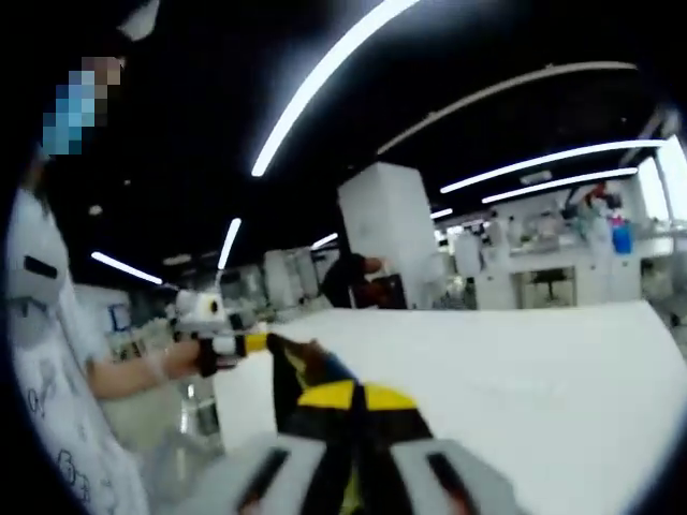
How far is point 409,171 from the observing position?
3352mm

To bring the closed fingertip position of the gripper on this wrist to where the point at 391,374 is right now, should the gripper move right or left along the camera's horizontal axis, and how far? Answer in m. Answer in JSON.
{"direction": "right", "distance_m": 0.110}

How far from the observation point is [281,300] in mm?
6064

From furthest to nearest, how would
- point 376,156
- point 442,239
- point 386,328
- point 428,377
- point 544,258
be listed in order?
point 442,239, point 376,156, point 544,258, point 386,328, point 428,377

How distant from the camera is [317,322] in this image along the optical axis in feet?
5.410

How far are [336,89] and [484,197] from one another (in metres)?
5.399

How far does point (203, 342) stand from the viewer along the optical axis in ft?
0.970

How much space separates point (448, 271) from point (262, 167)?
8.582 feet

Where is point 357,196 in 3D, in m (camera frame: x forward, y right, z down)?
(3.358, 0.072, -1.256)

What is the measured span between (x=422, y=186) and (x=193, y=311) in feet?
12.592

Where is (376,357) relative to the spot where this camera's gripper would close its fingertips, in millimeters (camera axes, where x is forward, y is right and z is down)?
(695, 76, 253)

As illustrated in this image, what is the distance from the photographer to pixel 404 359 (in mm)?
752

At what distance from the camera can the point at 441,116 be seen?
2052mm

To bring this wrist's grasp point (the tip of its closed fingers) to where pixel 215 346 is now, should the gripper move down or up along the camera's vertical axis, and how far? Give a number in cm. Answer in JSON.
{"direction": "down", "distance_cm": 5.1}

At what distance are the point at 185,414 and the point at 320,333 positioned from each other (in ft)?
3.213

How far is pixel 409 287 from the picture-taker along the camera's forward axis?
117.63 inches

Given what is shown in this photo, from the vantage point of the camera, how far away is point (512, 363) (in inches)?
19.52

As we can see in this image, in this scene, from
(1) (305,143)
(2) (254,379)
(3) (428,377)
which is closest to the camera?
(3) (428,377)

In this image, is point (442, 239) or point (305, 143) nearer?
point (305, 143)

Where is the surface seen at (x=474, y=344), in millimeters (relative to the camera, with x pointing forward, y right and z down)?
(692, 431, 240)

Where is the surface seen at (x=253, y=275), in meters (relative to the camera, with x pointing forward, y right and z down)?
(5.906, -2.794, -0.061)

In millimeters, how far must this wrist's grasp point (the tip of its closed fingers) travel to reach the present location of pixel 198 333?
331

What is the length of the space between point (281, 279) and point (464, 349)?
19.699 feet

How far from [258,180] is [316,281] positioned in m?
3.847

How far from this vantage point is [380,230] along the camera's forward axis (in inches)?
123.74

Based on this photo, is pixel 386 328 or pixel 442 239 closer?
pixel 386 328
